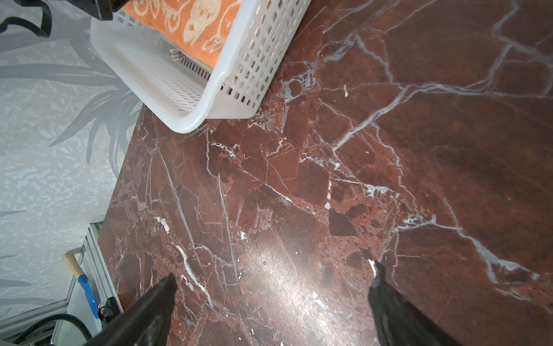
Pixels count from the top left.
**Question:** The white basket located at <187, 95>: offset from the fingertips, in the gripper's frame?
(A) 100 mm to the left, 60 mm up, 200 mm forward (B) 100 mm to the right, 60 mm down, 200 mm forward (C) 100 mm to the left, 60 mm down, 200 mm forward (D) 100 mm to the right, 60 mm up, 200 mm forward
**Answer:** A

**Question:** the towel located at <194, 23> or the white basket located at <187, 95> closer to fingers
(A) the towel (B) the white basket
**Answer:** B

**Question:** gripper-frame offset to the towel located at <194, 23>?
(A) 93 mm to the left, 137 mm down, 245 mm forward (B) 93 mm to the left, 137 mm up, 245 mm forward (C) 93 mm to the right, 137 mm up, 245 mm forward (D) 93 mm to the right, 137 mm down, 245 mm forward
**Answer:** B

